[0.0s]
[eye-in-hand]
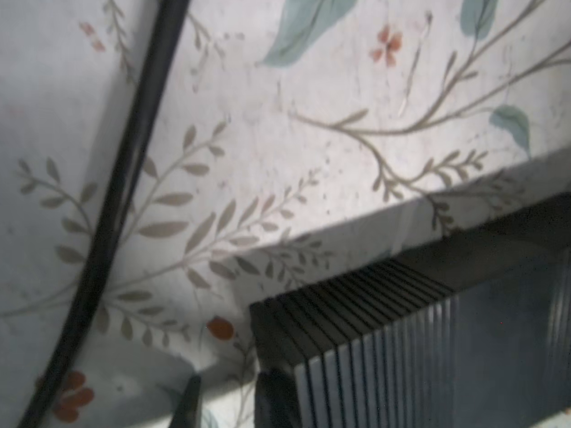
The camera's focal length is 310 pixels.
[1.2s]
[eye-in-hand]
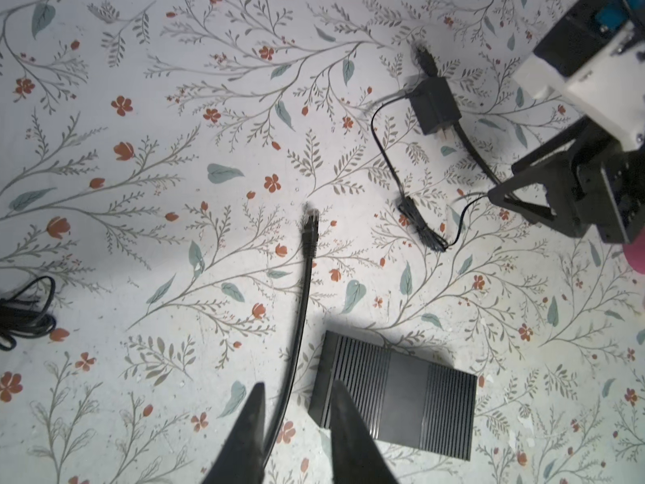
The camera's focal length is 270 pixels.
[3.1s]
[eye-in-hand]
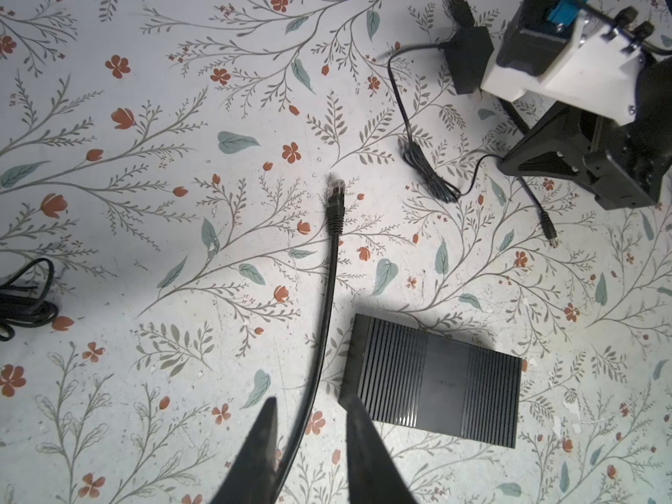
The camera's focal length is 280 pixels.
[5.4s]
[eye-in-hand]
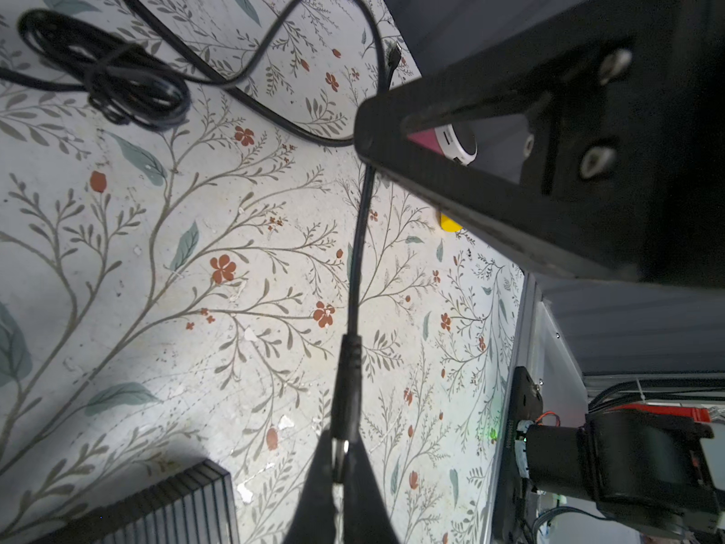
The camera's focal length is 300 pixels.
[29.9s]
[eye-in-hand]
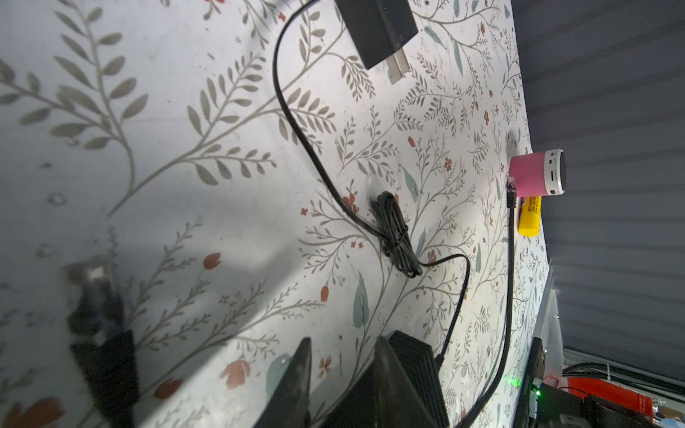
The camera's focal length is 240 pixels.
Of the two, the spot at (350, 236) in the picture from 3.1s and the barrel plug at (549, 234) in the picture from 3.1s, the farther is the barrel plug at (549, 234) in the picture from 3.1s.
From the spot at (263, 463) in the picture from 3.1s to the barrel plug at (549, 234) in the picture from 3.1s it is 34.6 cm.
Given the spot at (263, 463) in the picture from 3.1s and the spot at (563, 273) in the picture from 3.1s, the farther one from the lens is the spot at (563, 273) in the picture from 3.1s.
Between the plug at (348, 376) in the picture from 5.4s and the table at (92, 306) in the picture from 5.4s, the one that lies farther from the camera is the table.
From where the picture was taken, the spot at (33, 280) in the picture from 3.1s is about 16.7 cm away.
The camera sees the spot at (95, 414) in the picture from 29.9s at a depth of 7.6 cm.
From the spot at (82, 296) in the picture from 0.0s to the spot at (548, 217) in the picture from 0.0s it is 15.6 cm.
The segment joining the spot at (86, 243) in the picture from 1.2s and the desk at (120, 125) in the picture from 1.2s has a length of 9.8 cm.
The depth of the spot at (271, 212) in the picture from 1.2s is 24.8 cm.
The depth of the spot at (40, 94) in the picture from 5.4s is 12.6 cm.
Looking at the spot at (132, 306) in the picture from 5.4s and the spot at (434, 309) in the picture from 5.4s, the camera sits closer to the spot at (132, 306) in the picture from 5.4s.
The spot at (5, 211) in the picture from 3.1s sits 16.6 cm from the camera.
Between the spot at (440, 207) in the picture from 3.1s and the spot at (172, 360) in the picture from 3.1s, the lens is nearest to the spot at (172, 360) in the picture from 3.1s.
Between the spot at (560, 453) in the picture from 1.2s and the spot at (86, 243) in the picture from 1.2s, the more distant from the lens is the spot at (560, 453) in the picture from 1.2s.
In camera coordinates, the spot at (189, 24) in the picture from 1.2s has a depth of 25.3 cm.
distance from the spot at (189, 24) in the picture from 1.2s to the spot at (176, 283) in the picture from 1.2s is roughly 23.4 cm
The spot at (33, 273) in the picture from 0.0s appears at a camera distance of 6.6 cm.
